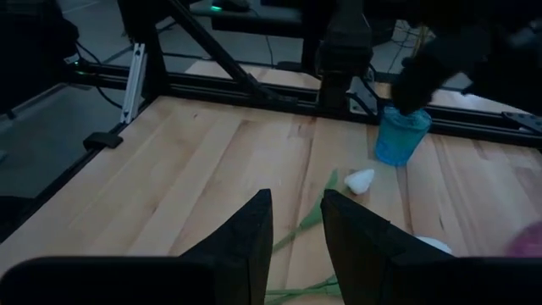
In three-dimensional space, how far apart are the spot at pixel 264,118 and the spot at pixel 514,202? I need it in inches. My estimate is 16.1 inches.
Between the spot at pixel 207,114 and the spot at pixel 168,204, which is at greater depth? The spot at pixel 207,114 lies farther out.
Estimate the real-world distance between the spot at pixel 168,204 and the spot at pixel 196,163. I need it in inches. ~3.2 inches
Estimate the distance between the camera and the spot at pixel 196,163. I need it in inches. 16.9 inches from the camera.
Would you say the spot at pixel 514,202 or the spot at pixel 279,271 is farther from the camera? The spot at pixel 514,202, it's more distant.
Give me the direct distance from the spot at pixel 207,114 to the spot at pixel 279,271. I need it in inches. I get 13.1 inches.
